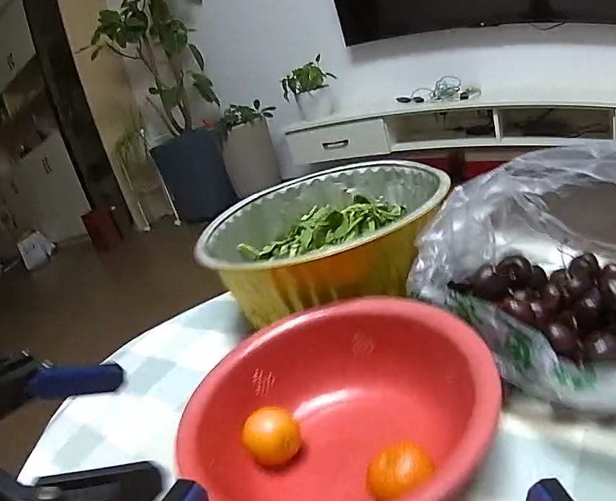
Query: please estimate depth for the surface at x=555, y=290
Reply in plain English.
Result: The camera is separated from the surface at x=555, y=290 by 32 cm.
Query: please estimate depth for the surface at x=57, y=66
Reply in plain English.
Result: The camera is separated from the surface at x=57, y=66 by 267 cm.
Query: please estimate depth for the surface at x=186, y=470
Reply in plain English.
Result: The camera is separated from the surface at x=186, y=470 by 22 cm.
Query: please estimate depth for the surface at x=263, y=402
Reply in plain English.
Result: The camera is separated from the surface at x=263, y=402 by 31 cm.
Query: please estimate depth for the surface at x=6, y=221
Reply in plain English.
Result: The camera is separated from the surface at x=6, y=221 by 398 cm.
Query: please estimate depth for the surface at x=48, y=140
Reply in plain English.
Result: The camera is separated from the surface at x=48, y=140 by 307 cm.
